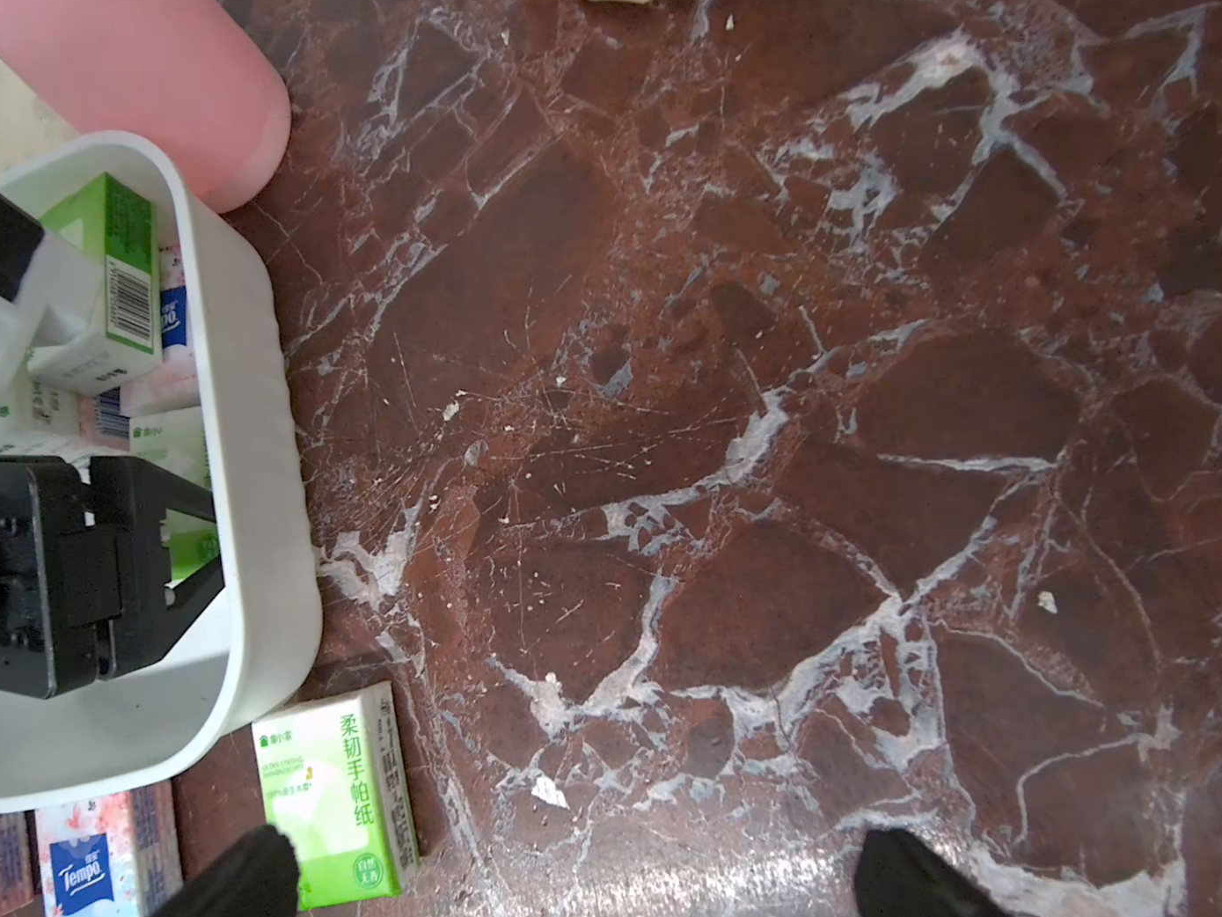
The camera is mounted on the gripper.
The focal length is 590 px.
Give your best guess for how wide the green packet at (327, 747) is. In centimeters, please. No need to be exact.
6 cm
